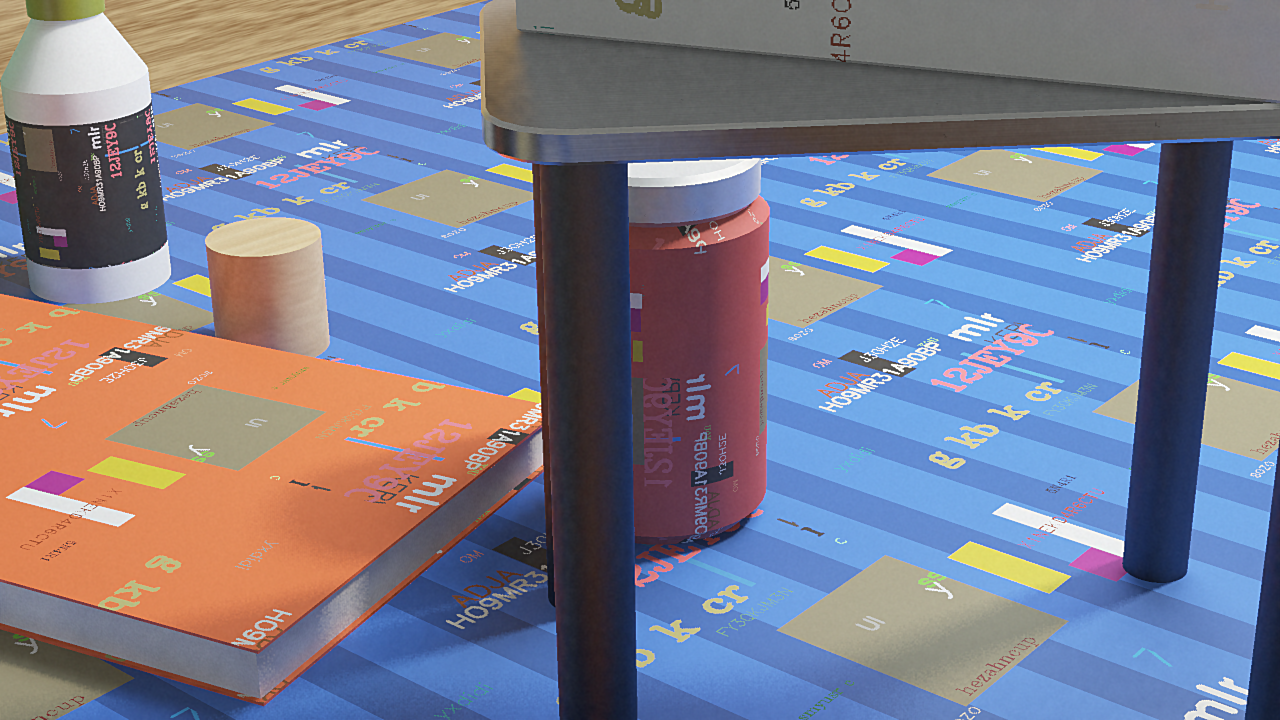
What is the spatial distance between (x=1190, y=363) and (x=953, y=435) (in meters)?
0.134

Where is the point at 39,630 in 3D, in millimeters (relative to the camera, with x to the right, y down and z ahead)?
(-173, 78, 581)

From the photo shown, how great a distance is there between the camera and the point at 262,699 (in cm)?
54.8

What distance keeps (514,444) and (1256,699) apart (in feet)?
0.826

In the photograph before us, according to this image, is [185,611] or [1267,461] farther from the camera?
[1267,461]

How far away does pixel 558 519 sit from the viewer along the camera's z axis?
46.7cm

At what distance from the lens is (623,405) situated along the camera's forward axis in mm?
455

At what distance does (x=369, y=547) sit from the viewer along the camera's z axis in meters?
0.592

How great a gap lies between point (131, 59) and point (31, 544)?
0.272 meters

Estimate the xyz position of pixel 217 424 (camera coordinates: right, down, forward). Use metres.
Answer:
(-0.140, 0.021, 0.670)

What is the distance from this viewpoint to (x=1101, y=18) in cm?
43.9

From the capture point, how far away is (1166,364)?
574 mm

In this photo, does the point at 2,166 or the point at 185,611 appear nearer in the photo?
the point at 185,611

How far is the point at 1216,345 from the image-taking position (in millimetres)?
763

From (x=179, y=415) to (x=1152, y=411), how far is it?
31.7cm

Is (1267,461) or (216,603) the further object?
(1267,461)

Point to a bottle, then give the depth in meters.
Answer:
(84, 157), 0.795 meters

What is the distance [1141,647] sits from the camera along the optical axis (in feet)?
1.864
